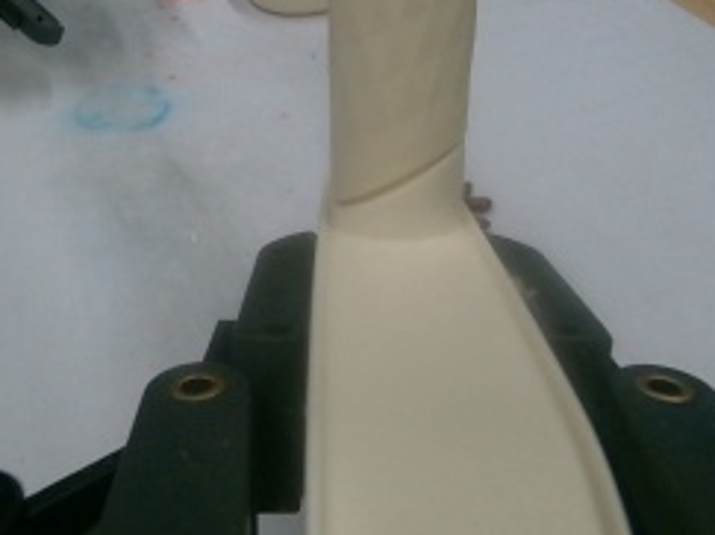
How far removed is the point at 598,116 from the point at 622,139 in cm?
2.2

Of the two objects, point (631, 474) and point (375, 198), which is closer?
point (631, 474)

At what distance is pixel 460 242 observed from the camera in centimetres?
10.0

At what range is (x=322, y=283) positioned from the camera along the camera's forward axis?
9.4cm

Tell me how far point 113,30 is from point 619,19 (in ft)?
1.101

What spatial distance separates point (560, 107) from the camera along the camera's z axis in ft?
1.195

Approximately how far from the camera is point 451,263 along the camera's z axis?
0.096m

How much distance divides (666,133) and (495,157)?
103 mm

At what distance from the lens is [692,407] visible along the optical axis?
68 millimetres

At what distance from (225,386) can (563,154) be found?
299 millimetres

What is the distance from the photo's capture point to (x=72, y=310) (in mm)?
247

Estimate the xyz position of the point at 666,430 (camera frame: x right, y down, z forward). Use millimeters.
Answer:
(31, 16, 65)

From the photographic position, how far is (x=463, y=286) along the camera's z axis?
91 mm

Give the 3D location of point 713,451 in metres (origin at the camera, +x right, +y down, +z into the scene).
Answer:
(0.034, 0.018, 0.062)

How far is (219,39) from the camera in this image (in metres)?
0.388

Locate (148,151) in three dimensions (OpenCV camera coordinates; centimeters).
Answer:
(-10.3, -5.7, 31.3)

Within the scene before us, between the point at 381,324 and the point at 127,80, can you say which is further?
the point at 127,80

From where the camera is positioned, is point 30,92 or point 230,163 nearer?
point 230,163

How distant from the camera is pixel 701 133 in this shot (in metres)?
0.356

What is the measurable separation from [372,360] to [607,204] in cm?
26.3

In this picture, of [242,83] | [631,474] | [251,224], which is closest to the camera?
[631,474]

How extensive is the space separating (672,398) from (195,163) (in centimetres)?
27.3

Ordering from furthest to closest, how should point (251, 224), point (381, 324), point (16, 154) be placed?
1. point (16, 154)
2. point (251, 224)
3. point (381, 324)
